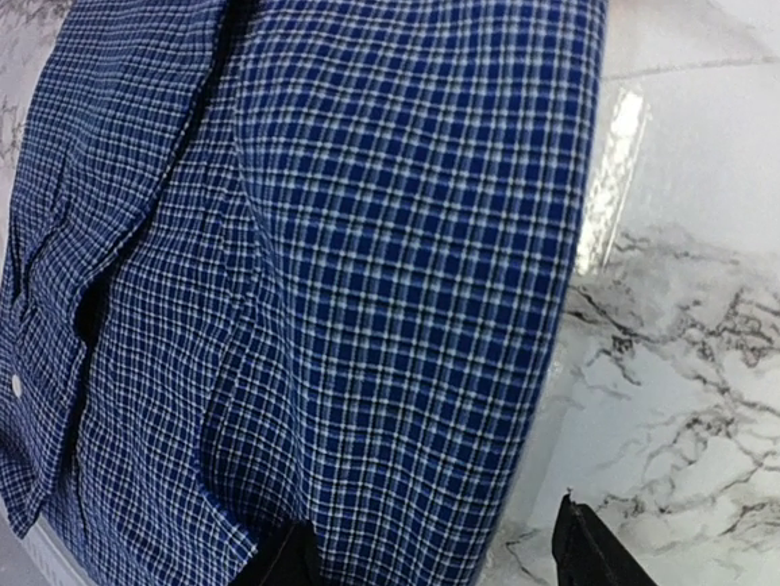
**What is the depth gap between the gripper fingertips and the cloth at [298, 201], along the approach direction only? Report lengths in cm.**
5.7

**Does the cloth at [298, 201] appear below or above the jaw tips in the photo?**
Above

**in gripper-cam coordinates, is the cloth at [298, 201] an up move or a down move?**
up

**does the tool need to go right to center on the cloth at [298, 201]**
No

